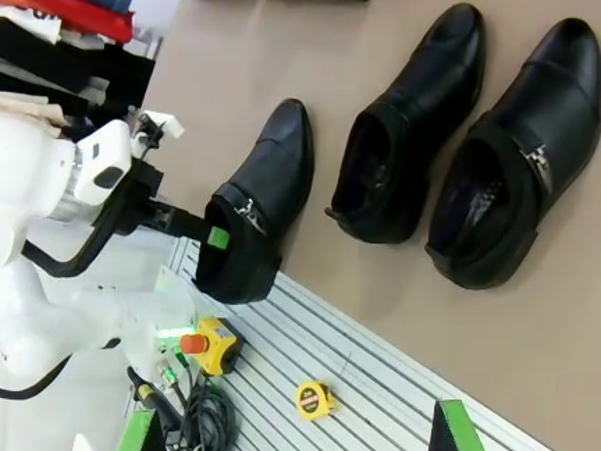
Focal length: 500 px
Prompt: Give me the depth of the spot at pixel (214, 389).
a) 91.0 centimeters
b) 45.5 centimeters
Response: a) 91.0 centimeters

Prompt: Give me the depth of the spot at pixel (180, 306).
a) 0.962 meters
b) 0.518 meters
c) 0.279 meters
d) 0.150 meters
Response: a) 0.962 meters

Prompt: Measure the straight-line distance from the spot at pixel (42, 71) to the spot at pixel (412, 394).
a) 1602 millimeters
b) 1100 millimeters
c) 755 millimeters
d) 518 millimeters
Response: a) 1602 millimeters

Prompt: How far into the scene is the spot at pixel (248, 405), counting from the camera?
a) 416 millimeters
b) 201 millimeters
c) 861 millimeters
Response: c) 861 millimeters

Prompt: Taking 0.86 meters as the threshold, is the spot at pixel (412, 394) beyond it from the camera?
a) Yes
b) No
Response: b) No

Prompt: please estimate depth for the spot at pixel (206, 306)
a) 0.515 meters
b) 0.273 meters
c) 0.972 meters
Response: c) 0.972 meters

